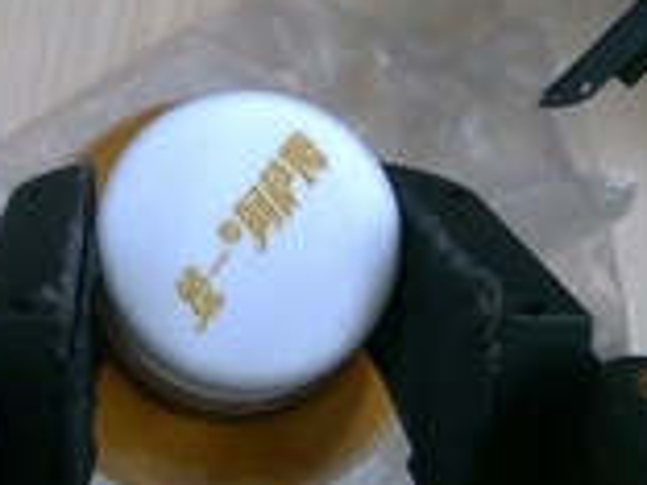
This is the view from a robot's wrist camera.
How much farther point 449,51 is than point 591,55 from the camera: 8.1 centimetres.
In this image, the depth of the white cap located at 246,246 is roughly 9.1 centimetres.
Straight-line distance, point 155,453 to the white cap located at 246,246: 2.9 centimetres.
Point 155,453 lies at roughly 10.2 centimetres from the camera.
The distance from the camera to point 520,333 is 7.7 centimetres.
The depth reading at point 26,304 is 7.3 centimetres.
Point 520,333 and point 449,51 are 26.0 centimetres apart.
